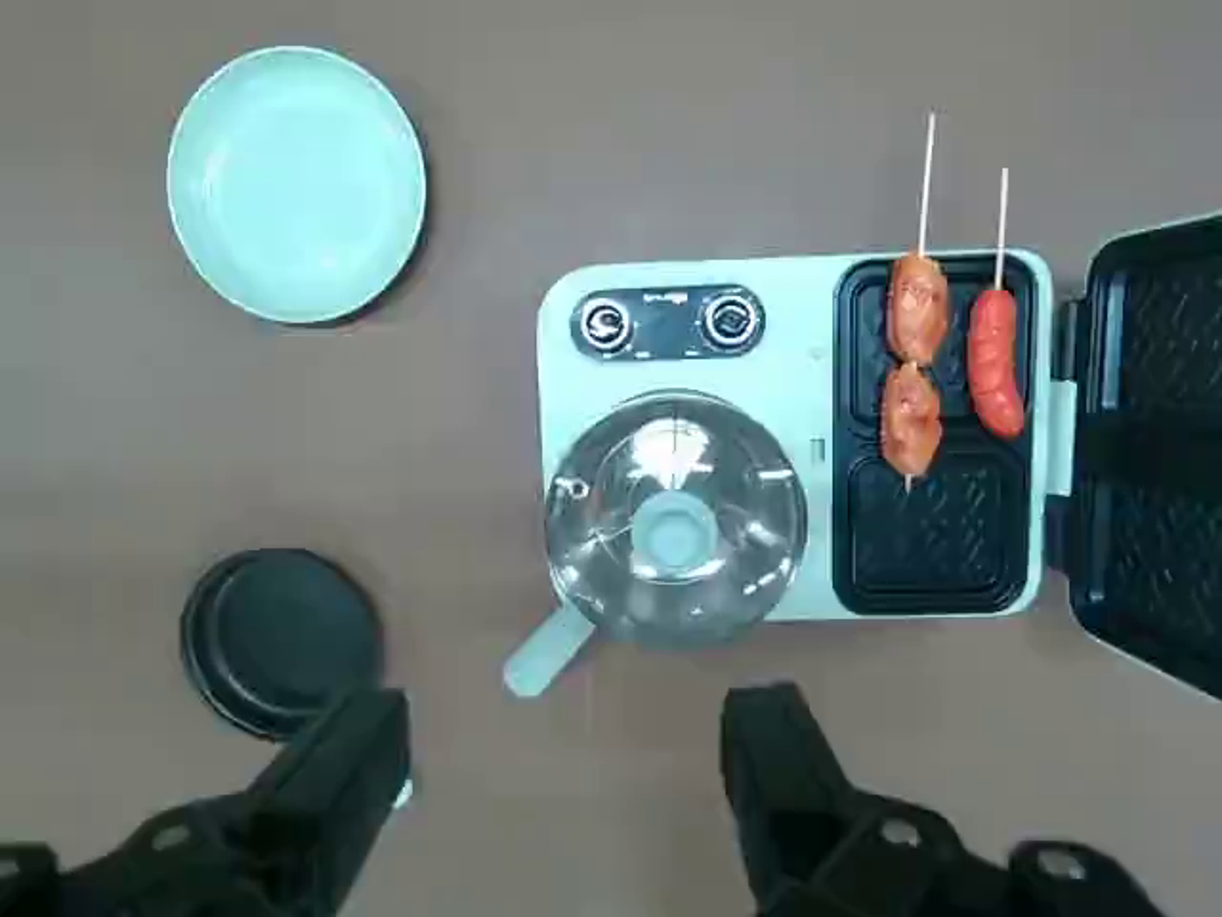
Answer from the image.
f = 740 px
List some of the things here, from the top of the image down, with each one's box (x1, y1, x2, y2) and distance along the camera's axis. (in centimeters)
- mint green plate: [166, 48, 426, 323], 57.0 cm
- meat skewer: [886, 113, 949, 367], 48.9 cm
- meat skewer: [968, 168, 1025, 439], 49.5 cm
- glass pot lid: [546, 390, 808, 646], 42.2 cm

